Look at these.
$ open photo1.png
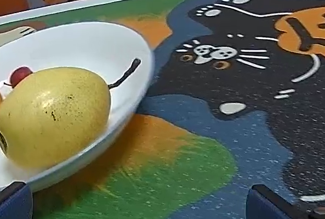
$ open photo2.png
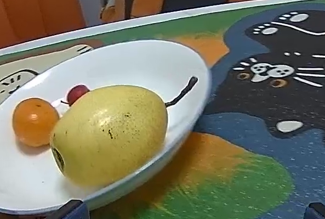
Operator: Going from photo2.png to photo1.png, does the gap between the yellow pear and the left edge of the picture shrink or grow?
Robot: shrink
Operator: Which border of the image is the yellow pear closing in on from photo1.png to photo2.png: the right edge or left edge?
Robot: right edge
